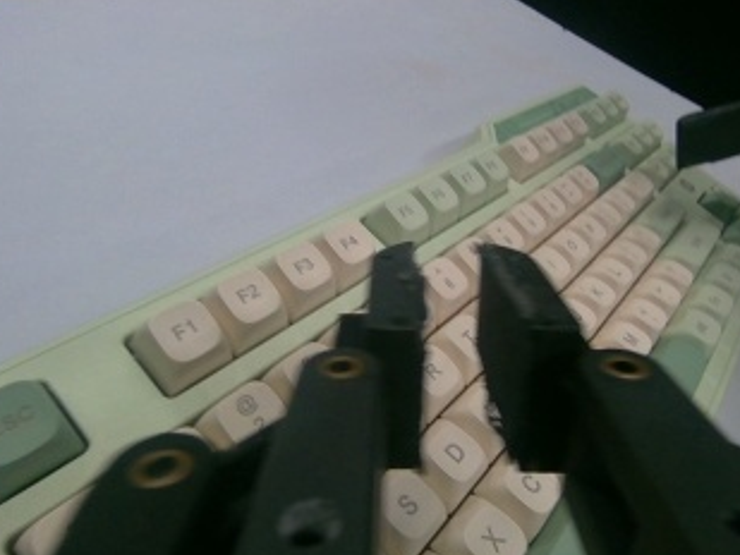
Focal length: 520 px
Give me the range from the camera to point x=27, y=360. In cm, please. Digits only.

12

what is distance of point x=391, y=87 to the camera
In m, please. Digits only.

0.32

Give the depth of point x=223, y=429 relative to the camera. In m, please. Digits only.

0.11

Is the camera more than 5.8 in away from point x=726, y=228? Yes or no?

yes

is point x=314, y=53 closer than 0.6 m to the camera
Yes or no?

yes

